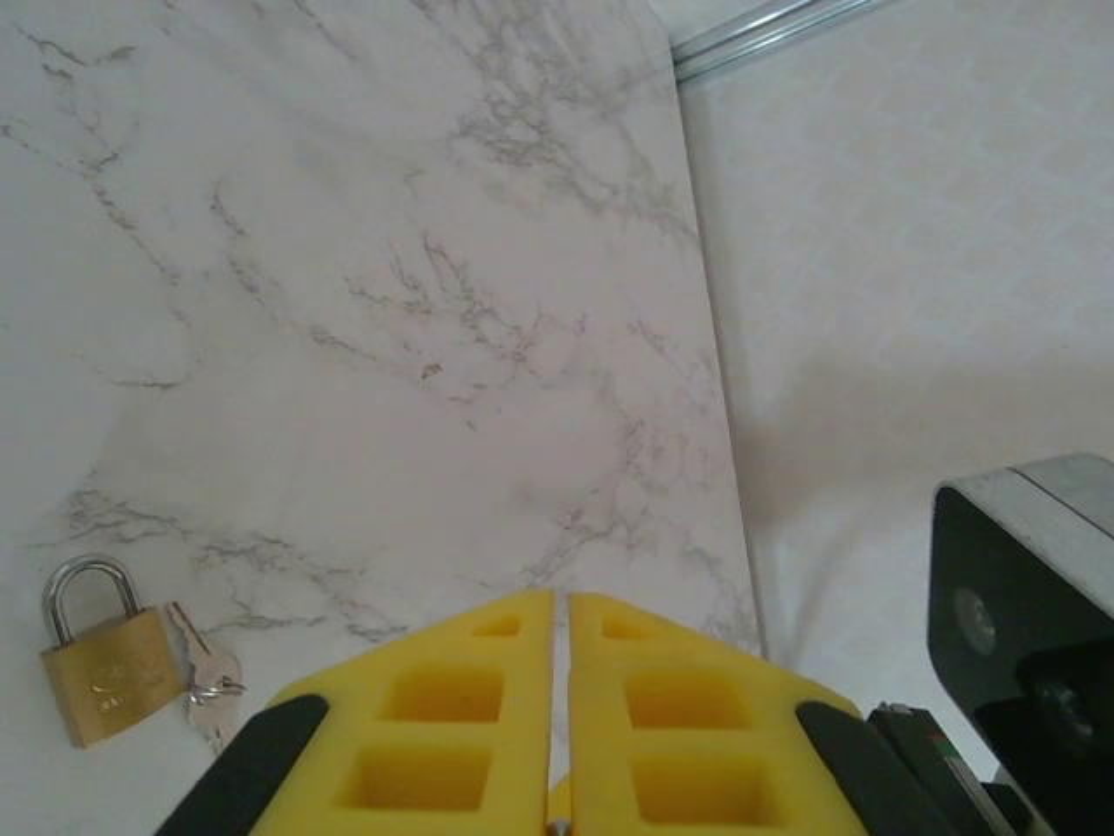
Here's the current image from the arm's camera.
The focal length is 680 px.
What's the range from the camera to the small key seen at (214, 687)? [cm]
19.1
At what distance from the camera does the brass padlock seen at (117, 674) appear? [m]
0.161
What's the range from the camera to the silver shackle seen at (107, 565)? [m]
0.167
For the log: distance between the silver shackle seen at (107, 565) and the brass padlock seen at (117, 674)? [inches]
1.0
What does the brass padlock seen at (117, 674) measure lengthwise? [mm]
42
